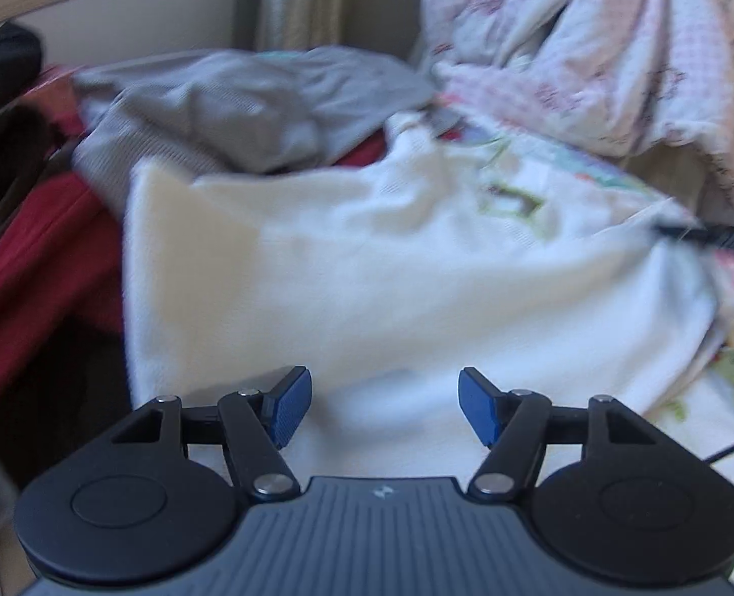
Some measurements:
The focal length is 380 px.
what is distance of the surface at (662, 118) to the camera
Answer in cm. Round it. 44 cm.
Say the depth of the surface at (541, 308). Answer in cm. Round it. 20 cm.
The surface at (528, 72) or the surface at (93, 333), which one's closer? The surface at (93, 333).
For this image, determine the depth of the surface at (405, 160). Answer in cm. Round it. 27 cm.
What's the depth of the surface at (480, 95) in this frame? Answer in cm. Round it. 50 cm.
